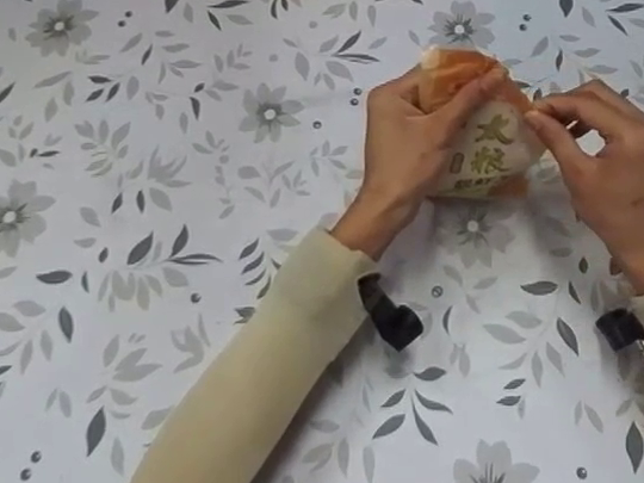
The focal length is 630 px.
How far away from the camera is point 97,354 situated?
0.525m

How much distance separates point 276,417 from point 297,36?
400 mm

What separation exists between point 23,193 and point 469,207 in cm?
41.0

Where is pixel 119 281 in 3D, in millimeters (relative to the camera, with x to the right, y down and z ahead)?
(-176, 35, 552)

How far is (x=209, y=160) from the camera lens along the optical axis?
596mm

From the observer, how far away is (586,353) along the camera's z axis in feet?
1.664

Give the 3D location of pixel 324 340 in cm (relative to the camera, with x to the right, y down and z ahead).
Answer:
(0.2, 6.8, 43.2)

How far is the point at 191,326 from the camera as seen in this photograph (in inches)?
20.91

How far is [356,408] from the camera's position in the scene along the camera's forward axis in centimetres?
49.7

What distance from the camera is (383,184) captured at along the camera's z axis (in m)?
0.440

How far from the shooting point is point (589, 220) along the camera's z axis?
44.3 cm

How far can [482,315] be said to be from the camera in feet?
1.717

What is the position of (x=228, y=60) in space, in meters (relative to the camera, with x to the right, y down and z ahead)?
(-0.094, -0.185, 0.643)

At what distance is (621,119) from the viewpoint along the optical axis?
0.421 m
